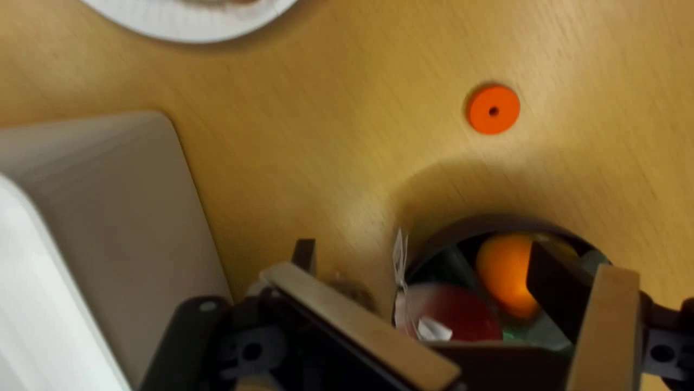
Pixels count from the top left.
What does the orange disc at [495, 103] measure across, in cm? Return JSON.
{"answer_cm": 3.7}
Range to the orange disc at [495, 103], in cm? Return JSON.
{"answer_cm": 28.6}
